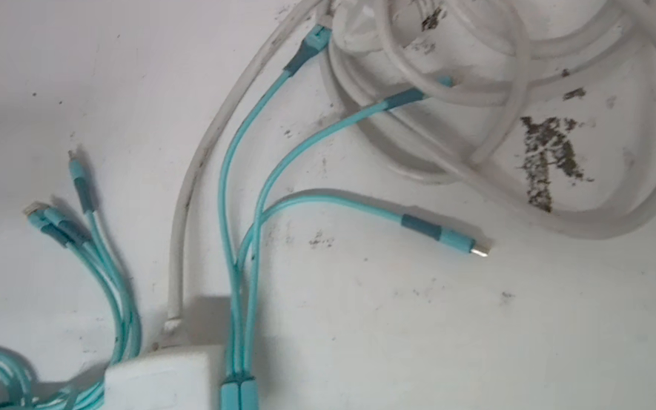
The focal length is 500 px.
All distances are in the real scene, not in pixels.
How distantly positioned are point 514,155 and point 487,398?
0.095 metres

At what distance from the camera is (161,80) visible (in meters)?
0.291

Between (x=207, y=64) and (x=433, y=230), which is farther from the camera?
(x=207, y=64)

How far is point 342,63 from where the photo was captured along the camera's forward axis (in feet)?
0.817

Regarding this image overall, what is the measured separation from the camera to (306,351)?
9.03 inches

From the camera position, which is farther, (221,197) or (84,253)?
(84,253)

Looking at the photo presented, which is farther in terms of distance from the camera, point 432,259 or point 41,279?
point 41,279

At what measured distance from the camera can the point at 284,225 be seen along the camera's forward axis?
24.6 centimetres

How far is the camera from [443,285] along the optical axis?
217 millimetres

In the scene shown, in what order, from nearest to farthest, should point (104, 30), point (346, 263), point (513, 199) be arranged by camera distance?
point (513, 199) → point (346, 263) → point (104, 30)

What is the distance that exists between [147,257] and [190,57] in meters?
0.110

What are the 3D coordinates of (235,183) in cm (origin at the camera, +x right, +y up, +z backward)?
(-4.8, 1.1, -26.1)

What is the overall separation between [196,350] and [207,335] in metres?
0.028

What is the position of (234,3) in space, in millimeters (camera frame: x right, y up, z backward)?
(-55, 113, -289)

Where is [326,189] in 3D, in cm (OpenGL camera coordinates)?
(0.0, 0.8, -24.4)

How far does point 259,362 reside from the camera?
235 mm

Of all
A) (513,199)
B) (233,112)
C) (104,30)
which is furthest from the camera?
(104,30)

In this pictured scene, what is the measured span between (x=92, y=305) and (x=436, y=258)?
180 mm

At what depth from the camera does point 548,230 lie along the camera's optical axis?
0.207 m

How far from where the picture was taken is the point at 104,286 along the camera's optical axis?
0.858ft

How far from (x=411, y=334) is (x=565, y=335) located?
0.061 m

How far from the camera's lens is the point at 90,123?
0.300 meters
